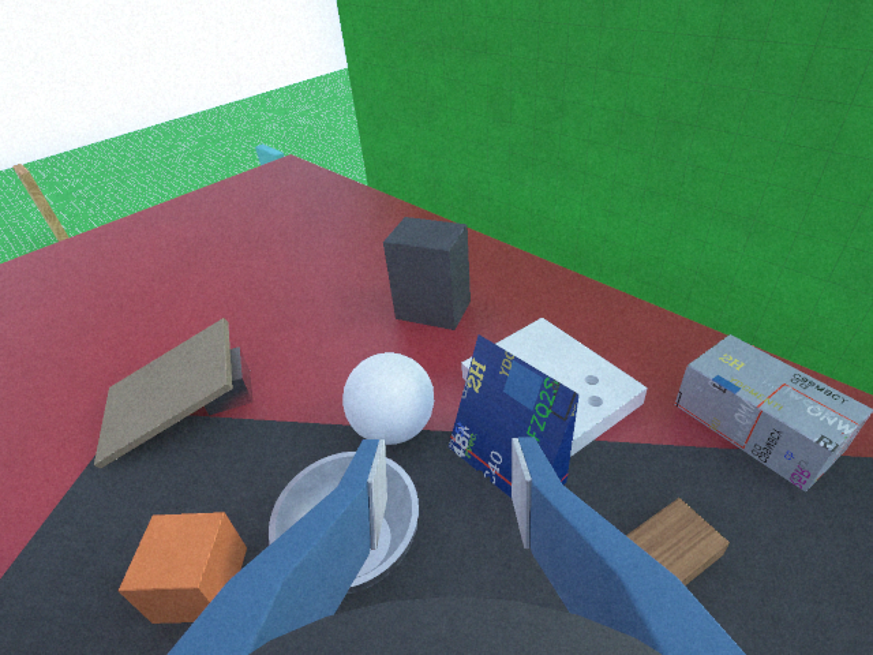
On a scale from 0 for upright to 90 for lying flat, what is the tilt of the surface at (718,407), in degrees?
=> 0 deg
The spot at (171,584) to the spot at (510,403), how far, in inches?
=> 8.6 inches
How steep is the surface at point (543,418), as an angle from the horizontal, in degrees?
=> 68 deg
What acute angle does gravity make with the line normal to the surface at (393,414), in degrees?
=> 64 deg
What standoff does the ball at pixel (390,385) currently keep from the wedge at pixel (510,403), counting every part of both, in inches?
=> 0.7 inches
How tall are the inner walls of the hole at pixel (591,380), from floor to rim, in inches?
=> 0.3 inches
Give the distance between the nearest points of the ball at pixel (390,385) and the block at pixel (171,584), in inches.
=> 3.8 inches
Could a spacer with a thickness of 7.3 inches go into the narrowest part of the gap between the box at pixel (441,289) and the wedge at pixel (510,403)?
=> No
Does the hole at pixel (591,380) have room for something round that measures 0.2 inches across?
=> Yes
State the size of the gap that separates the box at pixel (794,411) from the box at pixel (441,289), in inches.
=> 7.8 inches
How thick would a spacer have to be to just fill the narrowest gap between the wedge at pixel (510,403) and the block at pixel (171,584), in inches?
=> 5.9 inches
